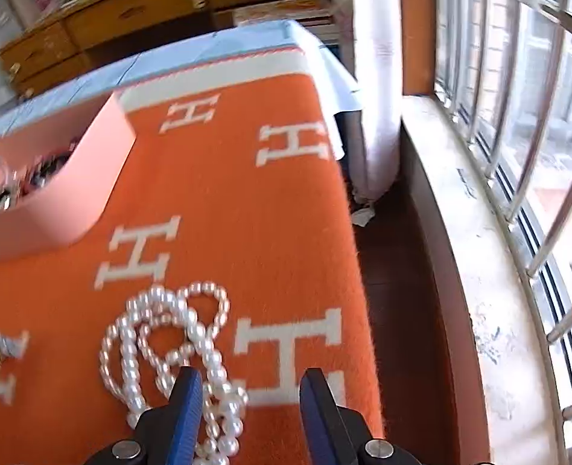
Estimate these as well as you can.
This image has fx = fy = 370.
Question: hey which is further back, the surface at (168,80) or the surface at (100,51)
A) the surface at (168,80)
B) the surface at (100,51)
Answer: B

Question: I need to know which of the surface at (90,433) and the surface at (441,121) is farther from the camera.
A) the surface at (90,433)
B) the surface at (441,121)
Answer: B

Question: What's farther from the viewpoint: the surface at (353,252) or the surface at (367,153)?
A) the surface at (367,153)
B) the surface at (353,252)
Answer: A

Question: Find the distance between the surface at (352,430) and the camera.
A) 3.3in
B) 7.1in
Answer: A

